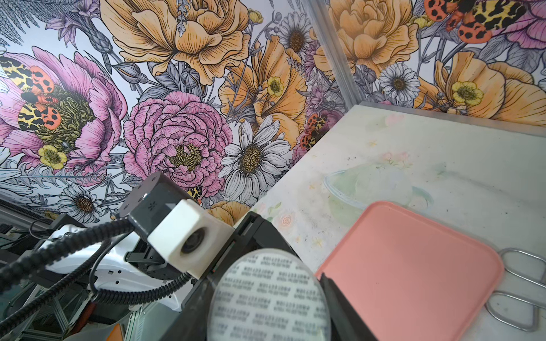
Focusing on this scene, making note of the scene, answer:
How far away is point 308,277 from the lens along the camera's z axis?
8.3 centimetres

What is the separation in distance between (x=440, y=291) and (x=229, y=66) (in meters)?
0.693

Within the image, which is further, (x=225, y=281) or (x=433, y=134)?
(x=433, y=134)

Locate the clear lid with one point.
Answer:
(268, 295)

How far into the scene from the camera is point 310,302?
0.077 metres

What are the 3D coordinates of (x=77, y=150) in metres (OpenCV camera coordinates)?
(-0.536, -0.075, 0.537)

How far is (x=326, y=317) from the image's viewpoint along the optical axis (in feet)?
0.242

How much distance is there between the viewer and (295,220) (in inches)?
23.41

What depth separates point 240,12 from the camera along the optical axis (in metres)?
0.543

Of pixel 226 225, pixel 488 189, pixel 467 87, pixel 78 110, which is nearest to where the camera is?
pixel 226 225

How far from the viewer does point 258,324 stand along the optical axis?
0.247 feet

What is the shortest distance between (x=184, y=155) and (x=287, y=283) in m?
0.639

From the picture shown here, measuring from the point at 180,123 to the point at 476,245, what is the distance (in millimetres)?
734

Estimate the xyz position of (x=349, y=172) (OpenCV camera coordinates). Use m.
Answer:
(0.246, -0.017, 0.576)

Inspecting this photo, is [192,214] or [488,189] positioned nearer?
[192,214]

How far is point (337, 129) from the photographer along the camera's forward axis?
726 mm

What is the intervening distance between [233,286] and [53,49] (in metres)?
0.687

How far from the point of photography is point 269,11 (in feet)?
1.860
